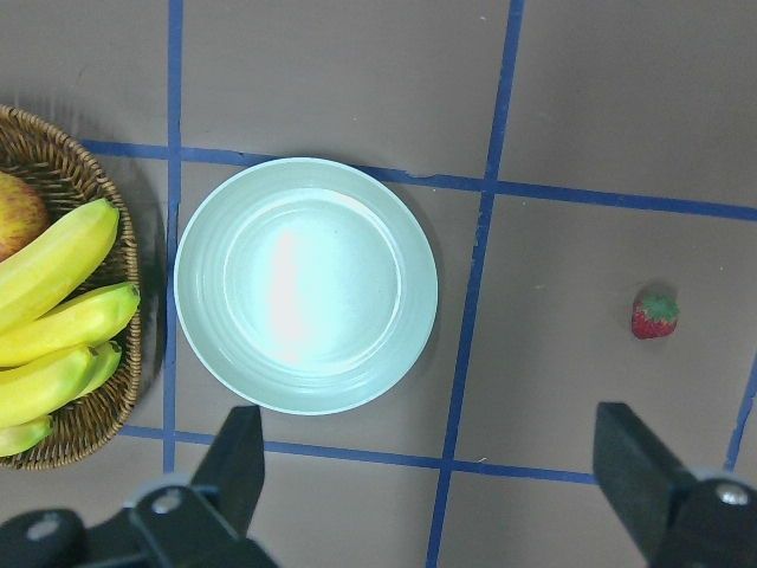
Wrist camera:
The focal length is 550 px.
Query: In photo terms, if a rope tied to the strawberry @ (655, 312) is pulled leftwards, does the strawberry @ (655, 312) move toward the centre or away from the centre?
Result: toward the centre
Query: A puck slides from the strawberry @ (655, 312) horizontally toward the left border of the image. Will it go over the image's central vertical line?
Result: yes
